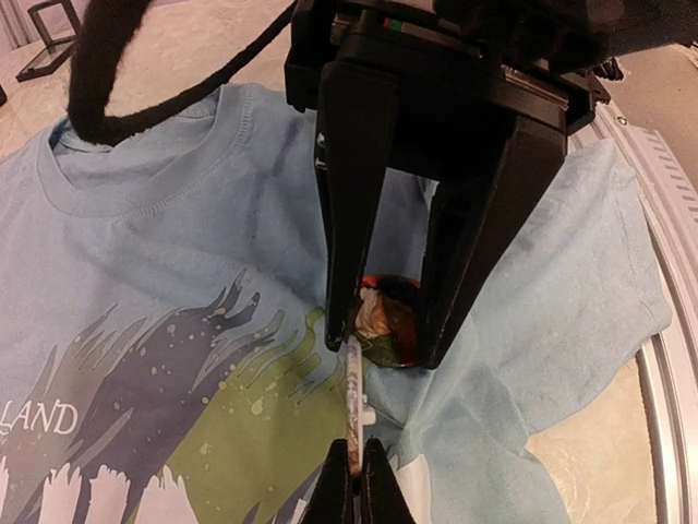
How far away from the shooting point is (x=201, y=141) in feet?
0.717

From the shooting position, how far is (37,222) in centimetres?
18.9

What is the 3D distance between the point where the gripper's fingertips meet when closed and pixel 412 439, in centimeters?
4.5

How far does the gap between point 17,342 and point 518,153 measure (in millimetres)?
240

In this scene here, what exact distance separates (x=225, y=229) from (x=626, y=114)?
34.3cm

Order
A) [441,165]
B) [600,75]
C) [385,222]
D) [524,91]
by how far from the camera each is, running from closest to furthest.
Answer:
[524,91] < [441,165] < [385,222] < [600,75]

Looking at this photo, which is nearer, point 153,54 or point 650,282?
point 650,282

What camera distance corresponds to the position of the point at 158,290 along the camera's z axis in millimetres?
165

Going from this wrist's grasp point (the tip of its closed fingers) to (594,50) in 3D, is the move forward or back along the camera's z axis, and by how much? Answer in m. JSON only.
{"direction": "back", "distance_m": 0.040}

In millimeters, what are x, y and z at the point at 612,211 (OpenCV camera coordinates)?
(161, -32, 198)

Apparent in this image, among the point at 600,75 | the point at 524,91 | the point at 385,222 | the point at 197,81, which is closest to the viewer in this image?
the point at 524,91

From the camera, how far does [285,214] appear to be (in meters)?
0.189

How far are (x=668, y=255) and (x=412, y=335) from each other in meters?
0.192

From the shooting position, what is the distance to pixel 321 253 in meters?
0.176

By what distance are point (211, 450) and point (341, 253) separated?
0.310 ft

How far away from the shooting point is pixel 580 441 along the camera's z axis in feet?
0.444

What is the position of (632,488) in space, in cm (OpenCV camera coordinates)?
(12.8, 10.3, 12.1)

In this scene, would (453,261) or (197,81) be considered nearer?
(453,261)

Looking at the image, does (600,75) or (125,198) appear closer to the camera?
(125,198)

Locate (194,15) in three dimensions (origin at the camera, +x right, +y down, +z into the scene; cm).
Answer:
(-17.9, -28.4, 35.7)

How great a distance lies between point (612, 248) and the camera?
184 millimetres

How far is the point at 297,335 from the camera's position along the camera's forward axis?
0.507 ft

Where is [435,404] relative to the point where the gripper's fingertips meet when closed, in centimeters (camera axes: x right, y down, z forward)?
(3.2, 0.4, 4.5)

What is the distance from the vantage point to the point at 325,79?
0.085 m

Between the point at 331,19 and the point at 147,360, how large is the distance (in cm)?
14.7

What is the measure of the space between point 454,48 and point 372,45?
0.022m

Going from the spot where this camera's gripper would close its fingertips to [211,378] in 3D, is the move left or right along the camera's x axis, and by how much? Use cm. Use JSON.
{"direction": "left", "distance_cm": 5.7}
